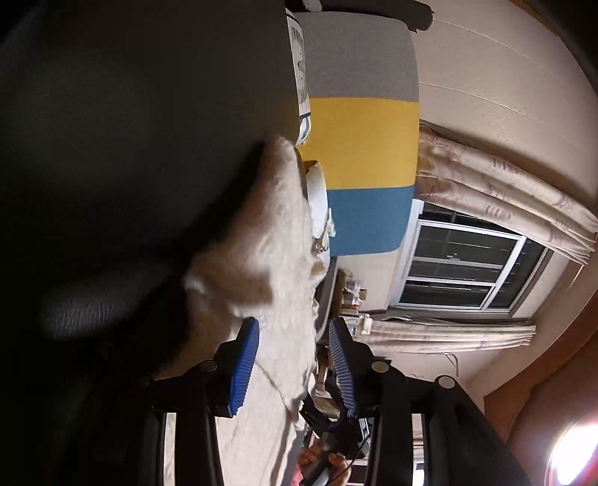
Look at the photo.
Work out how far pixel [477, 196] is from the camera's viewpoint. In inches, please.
33.2 in.

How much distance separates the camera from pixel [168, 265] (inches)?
3.9 in.

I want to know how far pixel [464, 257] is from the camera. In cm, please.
136.1 cm.

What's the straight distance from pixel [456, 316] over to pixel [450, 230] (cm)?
93.9 cm.

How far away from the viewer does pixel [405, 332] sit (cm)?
167.1 cm.

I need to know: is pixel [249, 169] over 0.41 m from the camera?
No.

